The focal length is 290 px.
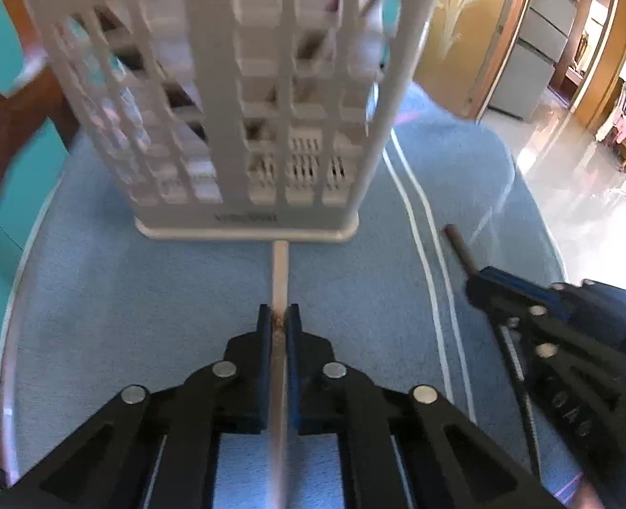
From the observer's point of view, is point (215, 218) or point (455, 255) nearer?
point (215, 218)

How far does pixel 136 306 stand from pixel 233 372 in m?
0.07

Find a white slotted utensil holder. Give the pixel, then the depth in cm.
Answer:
(243, 92), 7.7 cm

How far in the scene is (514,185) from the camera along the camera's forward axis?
0.619 feet

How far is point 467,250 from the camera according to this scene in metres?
0.16

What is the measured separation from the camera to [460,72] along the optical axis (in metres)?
0.76

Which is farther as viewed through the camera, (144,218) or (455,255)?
(455,255)

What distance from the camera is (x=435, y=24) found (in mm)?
793

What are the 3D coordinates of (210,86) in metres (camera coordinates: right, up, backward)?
(-0.029, 0.049, -0.071)

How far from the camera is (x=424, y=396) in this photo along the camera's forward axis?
6.9 cm

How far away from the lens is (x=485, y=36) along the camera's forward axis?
1.919ft

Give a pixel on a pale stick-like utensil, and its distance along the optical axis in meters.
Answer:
[281,273], 0.141 meters

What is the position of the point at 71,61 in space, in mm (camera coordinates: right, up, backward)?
(-74, 61, -52)

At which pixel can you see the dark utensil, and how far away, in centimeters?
[459, 247], 16.1 centimeters

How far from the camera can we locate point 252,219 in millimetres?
133

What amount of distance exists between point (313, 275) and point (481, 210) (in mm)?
129

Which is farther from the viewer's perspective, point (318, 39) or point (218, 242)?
point (218, 242)

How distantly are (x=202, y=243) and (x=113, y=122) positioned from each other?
0.08m

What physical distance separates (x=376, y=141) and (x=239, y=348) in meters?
0.09

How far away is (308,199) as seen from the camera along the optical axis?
12.3cm
